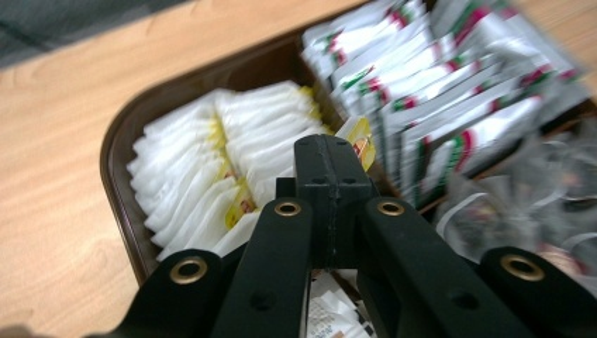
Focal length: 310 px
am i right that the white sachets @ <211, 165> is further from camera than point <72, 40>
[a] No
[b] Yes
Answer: a
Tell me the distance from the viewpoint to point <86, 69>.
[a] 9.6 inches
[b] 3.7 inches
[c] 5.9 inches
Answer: a
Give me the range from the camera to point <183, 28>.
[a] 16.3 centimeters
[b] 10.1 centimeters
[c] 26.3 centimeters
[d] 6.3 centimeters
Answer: c
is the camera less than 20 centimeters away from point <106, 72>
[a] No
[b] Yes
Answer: a
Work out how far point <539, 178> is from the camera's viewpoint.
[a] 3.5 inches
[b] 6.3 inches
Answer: b
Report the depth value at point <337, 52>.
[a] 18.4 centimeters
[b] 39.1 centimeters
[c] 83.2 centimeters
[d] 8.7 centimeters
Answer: a
